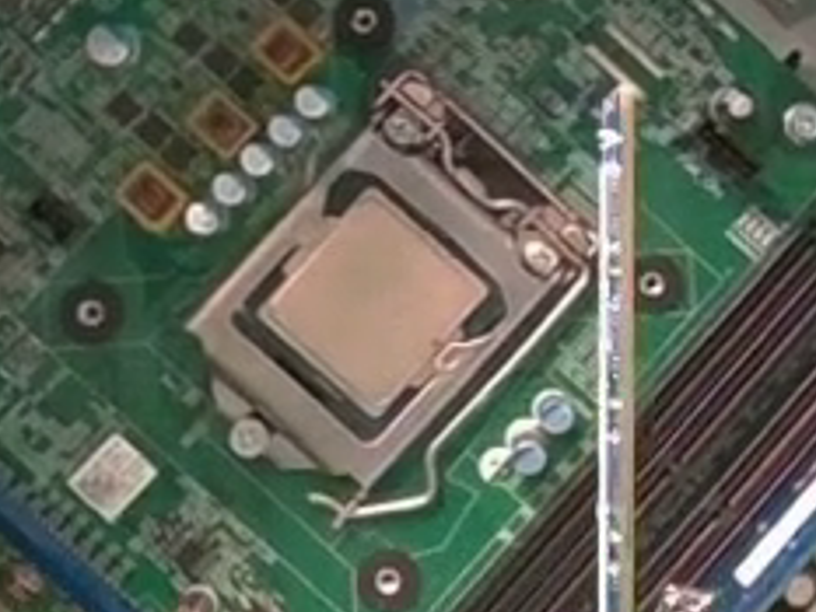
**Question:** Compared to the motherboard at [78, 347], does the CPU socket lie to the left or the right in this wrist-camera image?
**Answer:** right

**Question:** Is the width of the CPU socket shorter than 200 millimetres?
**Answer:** yes

